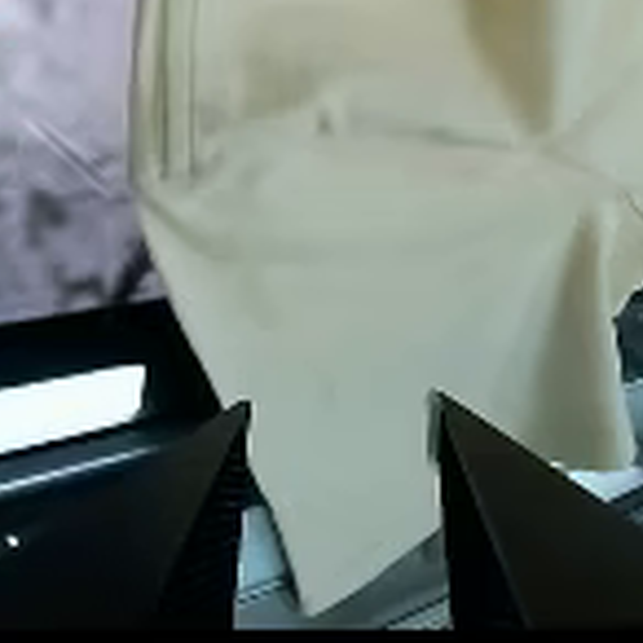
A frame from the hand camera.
Of point (411,253) and point (50,200), which one is farther from the camera?

point (411,253)

From the viewpoint of this shot, is point (288,218) under 10cm away?

no

distance from camera to point (385,535)?

38.1cm

Checking: how far is point (24,332) from my camera right now?

23.9cm

Which one is less deep in the scene, point (24,19) or point (46,486)?

point (24,19)

